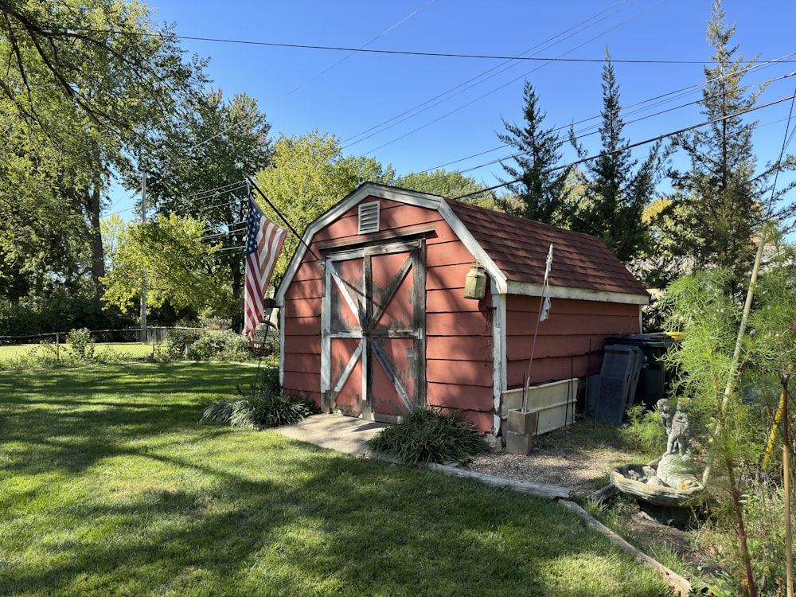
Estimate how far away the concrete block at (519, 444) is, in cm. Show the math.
Endpoints: (505, 443), (532, 443)
True size ≈ 29.5 cm
Apparent size = 532 − 505 = 27 px
Focal length ≈ 470 px
Distance from the camera = focal length × true size ÷ apparent size = 470 × 29.5 ÷ 27 = 513.5 cm
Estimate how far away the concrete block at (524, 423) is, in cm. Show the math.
Endpoints: (506, 422), (537, 422)
True size ≈ 33.3 cm
Apparent size = 537 − 506 = 31 px
Distance from the camera = focal length × true size ÷ apparent size = 470 × 33.3 ÷ 31 = 504.9 cm
